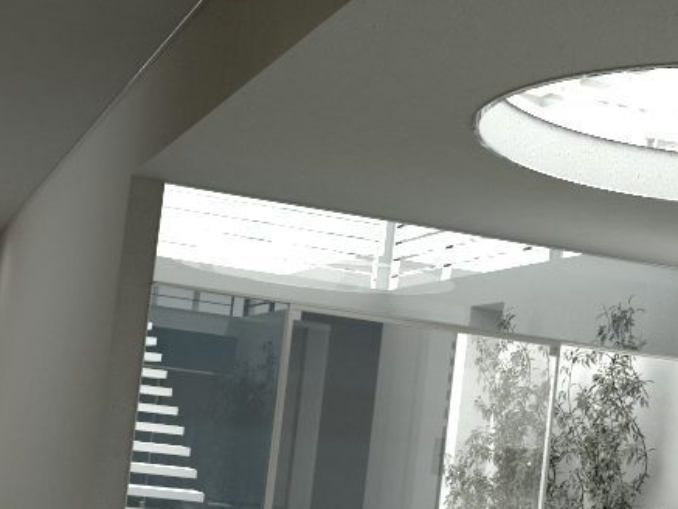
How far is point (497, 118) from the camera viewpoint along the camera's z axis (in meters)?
6.18

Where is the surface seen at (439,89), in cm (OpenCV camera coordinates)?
(38, -62, 528)

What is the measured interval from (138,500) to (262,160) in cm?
213

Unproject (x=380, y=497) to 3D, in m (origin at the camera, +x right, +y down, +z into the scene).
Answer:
(0.25, 1.45, 8.16)

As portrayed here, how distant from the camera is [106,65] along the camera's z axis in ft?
26.0

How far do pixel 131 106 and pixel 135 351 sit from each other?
4.90ft

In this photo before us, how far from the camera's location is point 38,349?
36.3 feet

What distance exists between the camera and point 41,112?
9.34 metres

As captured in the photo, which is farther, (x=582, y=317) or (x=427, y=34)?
(x=582, y=317)

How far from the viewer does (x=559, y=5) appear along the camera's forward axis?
4189mm

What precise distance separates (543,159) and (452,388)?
2245mm

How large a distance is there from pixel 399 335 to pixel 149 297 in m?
1.53

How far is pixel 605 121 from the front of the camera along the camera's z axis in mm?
6589

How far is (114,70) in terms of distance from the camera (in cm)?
800

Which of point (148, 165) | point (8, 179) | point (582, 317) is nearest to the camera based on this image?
point (148, 165)

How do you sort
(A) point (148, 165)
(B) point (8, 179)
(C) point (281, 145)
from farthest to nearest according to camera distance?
(B) point (8, 179) → (A) point (148, 165) → (C) point (281, 145)

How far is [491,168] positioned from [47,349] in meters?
5.00

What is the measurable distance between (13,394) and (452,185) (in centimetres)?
658

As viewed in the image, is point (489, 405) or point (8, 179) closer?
point (489, 405)

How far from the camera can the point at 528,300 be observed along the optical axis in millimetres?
8633

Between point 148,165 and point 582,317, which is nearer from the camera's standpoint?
point 148,165

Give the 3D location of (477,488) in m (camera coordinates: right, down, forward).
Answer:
(0.85, 1.43, 8.36)

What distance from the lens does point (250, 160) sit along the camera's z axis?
7068 millimetres
